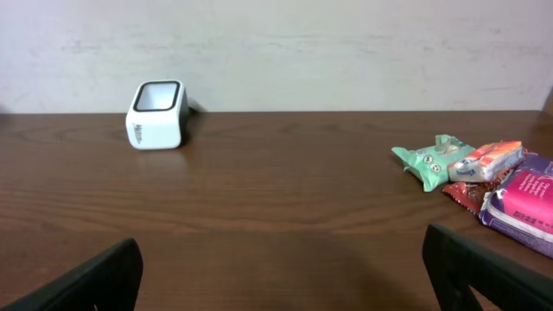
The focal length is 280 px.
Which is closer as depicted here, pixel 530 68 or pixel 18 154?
pixel 18 154

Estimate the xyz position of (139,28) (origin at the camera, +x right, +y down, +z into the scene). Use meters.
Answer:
(-0.251, -0.236, 0.520)

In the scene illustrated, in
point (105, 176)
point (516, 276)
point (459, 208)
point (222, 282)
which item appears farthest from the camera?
point (105, 176)

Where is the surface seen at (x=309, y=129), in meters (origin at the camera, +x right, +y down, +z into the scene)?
(0.069, -0.049, 0.545)

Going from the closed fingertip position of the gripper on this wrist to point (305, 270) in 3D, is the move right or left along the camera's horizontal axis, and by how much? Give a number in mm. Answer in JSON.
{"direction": "right", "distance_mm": 31}

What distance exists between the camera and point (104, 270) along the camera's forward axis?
0.076 metres

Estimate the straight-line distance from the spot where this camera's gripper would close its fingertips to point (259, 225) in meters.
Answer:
0.243

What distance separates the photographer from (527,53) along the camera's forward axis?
1.756 feet

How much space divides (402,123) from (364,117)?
0.247ft

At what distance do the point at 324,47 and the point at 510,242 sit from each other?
409 millimetres

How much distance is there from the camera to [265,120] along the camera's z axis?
22.83 inches

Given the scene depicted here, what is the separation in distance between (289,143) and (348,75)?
19.6 centimetres

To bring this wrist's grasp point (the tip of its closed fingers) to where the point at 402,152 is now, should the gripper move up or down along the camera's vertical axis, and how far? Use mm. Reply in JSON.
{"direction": "up", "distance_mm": 38}

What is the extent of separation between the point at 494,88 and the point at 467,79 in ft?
0.218

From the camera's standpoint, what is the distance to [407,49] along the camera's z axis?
0.532m

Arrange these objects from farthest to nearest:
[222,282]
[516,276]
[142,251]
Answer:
[142,251] → [222,282] → [516,276]

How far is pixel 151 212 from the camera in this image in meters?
0.352

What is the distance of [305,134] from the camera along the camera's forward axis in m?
0.524

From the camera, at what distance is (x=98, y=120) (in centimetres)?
59.7

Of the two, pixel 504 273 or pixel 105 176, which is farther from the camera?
pixel 105 176

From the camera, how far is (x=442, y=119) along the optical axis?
0.567m

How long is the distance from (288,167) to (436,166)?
206mm

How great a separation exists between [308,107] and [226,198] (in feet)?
1.017

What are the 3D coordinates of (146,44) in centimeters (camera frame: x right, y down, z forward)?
(-24.5, -21.1, 53.5)

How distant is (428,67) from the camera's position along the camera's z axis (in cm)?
55.1

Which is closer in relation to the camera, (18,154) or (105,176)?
(105,176)

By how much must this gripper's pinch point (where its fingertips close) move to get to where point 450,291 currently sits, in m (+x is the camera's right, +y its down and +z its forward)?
(0.052, 0.006, -0.013)
